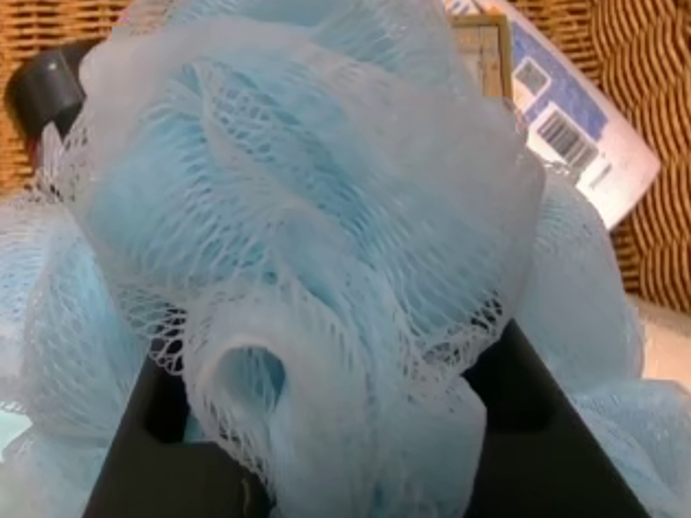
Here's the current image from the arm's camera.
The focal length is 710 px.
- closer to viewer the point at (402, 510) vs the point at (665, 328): the point at (402, 510)
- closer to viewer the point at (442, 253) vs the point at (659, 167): the point at (442, 253)
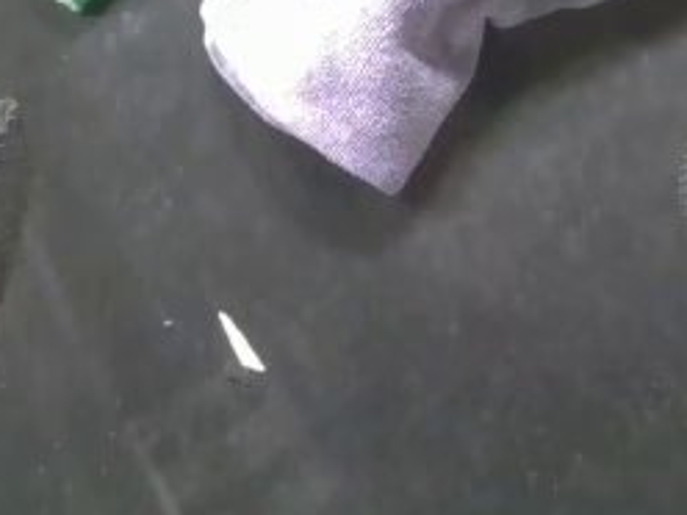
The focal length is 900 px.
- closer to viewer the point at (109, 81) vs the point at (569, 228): the point at (569, 228)
